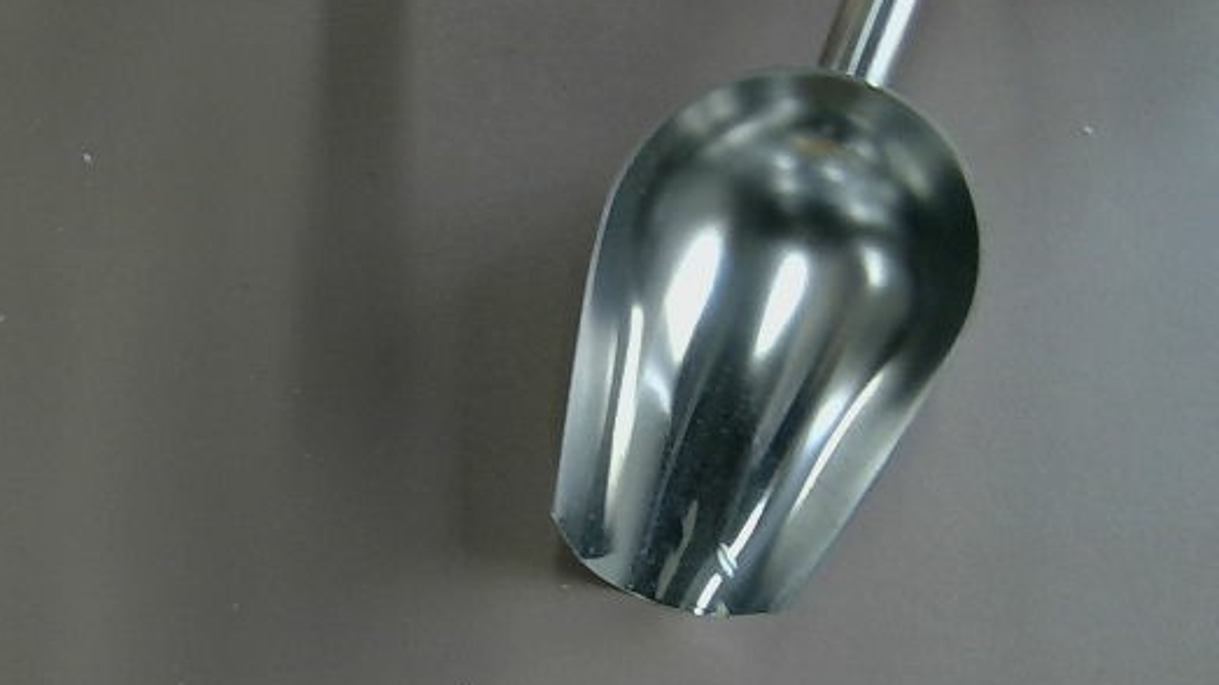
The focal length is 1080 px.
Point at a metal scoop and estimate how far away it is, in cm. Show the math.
Pixel: (781, 280)
Edges: (633, 161), (957, 331)
Size in the image = √((957 - 633)² + (331 - 161)²) = 366 px
Actual size ≈ 9.5 cm
Distance from the camera = focal length × actual size / size in the image = 1080 × 9.5 / 366 = 28.0 cm
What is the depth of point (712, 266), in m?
0.293
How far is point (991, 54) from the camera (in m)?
0.319
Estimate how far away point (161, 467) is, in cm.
33.0
